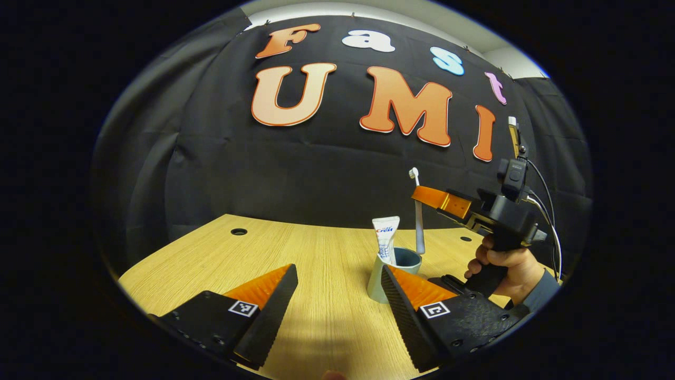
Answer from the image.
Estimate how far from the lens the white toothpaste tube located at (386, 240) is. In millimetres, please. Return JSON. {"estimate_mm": 270}
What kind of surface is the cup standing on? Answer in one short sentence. It's standing on a light wood-grain table.
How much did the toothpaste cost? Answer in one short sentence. The photo doesn't show what the toothpaste cost, so I can't tell.
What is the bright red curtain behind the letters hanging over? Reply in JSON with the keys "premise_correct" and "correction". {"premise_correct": false, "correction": "The curtain behind the letters is black, not bright red."}
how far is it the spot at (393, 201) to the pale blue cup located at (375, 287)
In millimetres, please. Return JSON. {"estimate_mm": 424}
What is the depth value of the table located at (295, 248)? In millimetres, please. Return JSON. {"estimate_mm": 448}
